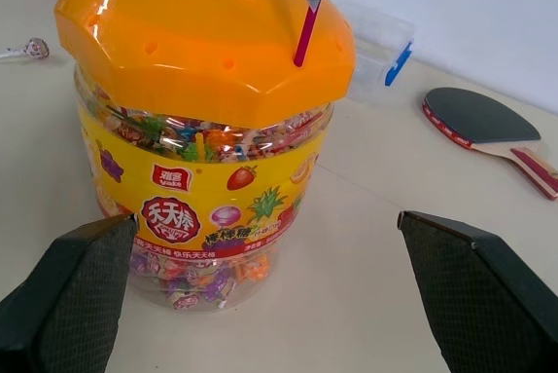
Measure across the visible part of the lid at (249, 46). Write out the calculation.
Real size ≈ 12.6 cm
Edges: (64, 46), (354, 46)
Apparent size = 354 − 64 = 290 px
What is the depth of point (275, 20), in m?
0.15
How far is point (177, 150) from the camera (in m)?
0.16
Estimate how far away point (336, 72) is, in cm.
15.7
